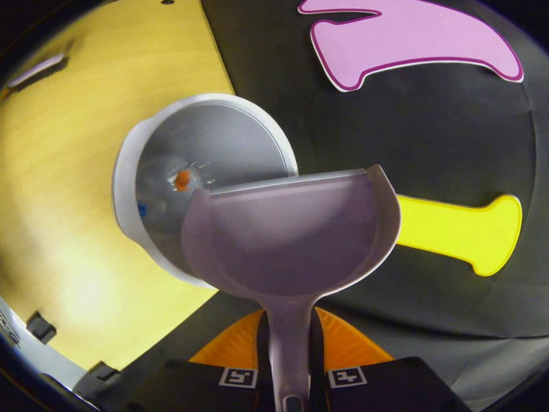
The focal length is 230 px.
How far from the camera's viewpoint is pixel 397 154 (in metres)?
0.27

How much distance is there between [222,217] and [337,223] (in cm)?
9.9

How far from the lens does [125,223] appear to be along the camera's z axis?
137mm

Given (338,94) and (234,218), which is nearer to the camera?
(234,218)

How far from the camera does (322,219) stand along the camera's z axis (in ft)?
0.58

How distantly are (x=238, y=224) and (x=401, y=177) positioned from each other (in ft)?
0.83

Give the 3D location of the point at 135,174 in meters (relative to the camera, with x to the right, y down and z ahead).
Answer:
(-0.106, -0.028, 0.141)

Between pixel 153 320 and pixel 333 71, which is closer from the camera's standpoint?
pixel 333 71

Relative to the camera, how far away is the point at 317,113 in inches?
13.22

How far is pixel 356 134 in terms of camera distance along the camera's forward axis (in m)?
0.31

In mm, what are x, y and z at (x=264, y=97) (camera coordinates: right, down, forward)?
(-23, -255, 405)

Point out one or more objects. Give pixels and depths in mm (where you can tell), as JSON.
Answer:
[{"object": "blue scrap", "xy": [141, 209]}, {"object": "lilac dustpan", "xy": [293, 238], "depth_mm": 174}, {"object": "broom", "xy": [35, 71]}, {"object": "desktop", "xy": [53, 203]}, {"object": "orange scrap", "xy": [183, 179]}]

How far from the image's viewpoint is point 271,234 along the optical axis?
0.18 meters

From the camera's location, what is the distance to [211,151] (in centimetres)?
33.2

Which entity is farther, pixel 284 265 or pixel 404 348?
pixel 404 348

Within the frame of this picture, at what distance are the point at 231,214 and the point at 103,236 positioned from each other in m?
0.30

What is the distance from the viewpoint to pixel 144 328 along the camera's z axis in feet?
1.10

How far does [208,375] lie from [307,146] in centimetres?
40.0
